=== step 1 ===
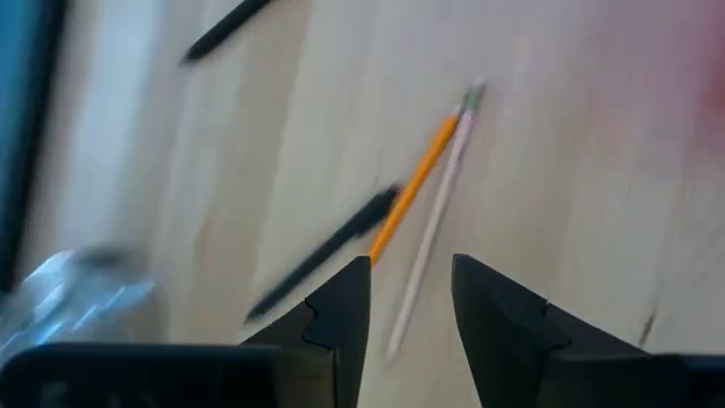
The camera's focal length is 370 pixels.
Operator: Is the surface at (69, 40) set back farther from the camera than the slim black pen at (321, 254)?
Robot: yes
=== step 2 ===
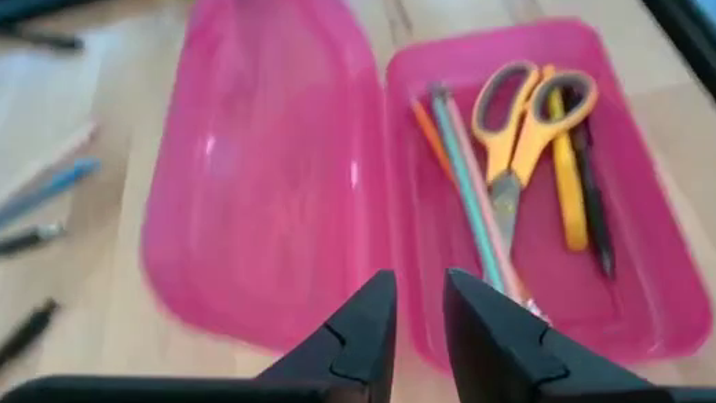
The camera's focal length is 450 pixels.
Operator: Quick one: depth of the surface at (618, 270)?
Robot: 24.6 cm
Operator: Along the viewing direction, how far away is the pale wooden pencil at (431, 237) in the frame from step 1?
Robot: 23.0 cm
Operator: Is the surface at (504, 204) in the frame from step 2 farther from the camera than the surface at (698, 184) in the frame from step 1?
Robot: yes
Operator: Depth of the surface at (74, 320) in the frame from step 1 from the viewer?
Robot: 29.6 cm
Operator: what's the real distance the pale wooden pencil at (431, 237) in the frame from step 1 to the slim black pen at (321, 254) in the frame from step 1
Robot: 7.5 cm
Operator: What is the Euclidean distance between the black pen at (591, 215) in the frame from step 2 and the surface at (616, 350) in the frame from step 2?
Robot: 7.6 cm
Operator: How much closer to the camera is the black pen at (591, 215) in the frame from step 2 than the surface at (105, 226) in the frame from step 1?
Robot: 5.4 cm
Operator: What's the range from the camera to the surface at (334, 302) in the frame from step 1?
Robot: 7.4 cm
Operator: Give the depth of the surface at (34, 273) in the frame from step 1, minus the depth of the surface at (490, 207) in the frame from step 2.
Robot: 5.1 cm
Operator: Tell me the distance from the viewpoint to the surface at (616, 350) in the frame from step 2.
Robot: 22.6 cm
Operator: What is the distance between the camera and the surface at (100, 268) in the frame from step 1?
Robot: 30.5 cm
